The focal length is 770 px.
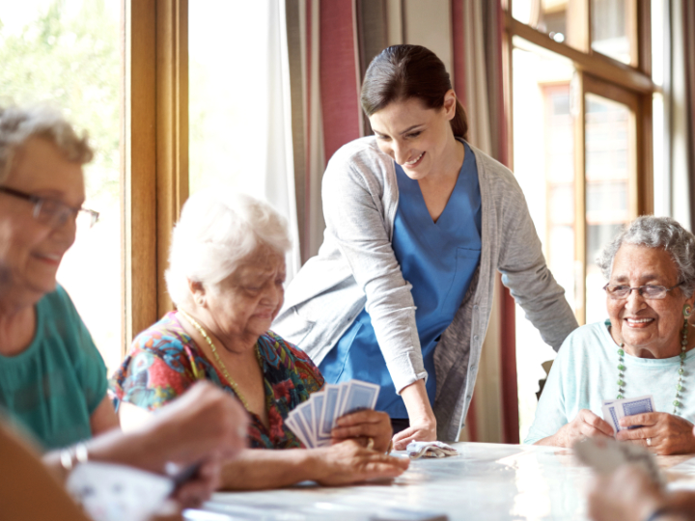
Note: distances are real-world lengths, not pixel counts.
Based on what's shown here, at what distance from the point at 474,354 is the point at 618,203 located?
3682 mm

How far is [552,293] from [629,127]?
373cm

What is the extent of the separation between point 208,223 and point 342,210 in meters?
0.64

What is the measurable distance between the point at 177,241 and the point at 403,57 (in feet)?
2.80

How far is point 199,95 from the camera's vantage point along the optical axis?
275cm

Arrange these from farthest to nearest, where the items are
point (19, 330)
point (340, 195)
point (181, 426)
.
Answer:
point (340, 195), point (19, 330), point (181, 426)

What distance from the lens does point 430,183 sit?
7.79 feet

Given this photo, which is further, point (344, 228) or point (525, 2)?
point (525, 2)

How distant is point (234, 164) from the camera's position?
2.85 m

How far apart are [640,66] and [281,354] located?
4.97 m

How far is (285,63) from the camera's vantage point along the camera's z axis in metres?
2.88

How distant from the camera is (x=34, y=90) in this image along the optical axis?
2340 mm

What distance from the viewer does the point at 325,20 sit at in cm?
305

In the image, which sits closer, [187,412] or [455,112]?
[187,412]

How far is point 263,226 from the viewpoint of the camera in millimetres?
1694

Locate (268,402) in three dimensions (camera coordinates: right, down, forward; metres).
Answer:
(-0.18, 0.32, 1.75)

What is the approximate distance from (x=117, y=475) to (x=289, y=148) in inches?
78.8

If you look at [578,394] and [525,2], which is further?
[525,2]

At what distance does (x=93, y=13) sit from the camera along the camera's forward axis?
8.19 feet

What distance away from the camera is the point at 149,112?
2.63m

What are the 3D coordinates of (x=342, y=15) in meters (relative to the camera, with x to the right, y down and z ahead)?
(-0.02, -0.96, 3.05)

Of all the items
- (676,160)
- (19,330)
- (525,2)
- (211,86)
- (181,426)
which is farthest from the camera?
(676,160)

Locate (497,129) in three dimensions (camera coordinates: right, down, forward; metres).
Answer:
(0.75, -0.66, 3.85)
